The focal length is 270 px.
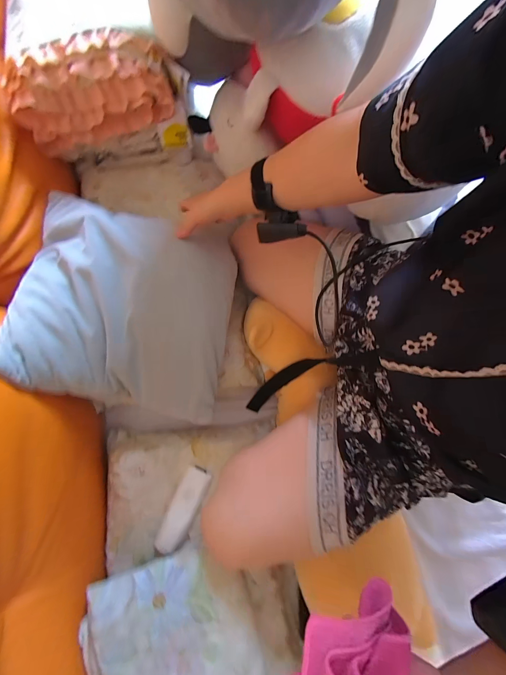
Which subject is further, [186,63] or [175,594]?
[186,63]

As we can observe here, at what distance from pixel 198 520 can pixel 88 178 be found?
753 mm

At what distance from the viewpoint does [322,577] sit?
59.3 cm

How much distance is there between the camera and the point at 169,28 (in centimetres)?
52.2

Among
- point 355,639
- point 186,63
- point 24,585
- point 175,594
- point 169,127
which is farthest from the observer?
point 169,127

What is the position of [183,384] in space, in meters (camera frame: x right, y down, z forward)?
(-0.118, 0.080, 0.469)

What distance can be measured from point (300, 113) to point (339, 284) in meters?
0.274

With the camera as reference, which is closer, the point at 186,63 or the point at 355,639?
the point at 355,639

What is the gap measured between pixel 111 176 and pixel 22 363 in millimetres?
461

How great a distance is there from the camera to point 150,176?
606 mm

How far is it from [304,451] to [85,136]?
0.681 metres

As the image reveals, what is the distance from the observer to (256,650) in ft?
1.483

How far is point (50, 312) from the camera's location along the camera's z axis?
1.389ft

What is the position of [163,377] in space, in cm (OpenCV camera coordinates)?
(-15.0, 6.7, 46.0)

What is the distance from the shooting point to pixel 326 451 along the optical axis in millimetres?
399

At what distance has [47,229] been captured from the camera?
0.489 meters

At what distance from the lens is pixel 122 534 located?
0.495 meters

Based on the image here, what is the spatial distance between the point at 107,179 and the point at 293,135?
1.411 ft

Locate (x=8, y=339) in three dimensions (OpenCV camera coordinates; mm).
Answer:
(-354, 2, 397)

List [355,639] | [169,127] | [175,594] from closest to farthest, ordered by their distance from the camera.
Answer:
[355,639], [175,594], [169,127]

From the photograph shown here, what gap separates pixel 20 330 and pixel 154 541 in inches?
16.68

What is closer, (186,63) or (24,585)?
(24,585)

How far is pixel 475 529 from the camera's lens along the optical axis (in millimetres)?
579
